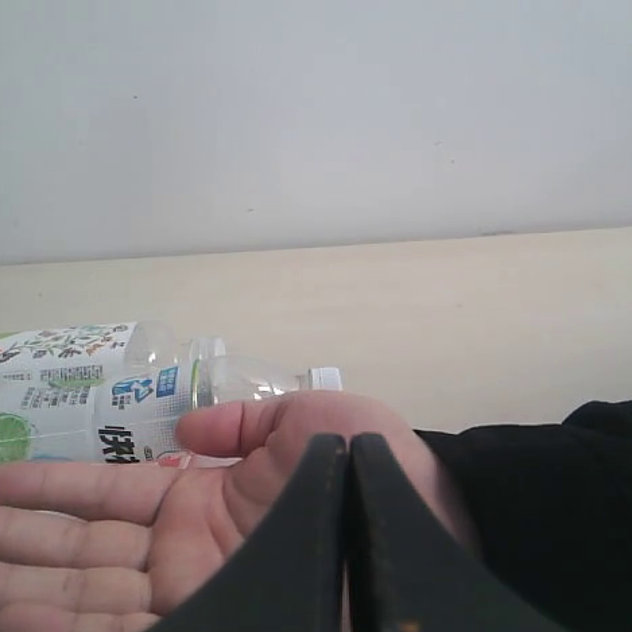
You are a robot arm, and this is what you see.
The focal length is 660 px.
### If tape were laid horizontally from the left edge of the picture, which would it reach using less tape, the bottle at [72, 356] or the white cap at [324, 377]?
the bottle

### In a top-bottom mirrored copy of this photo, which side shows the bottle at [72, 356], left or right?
left

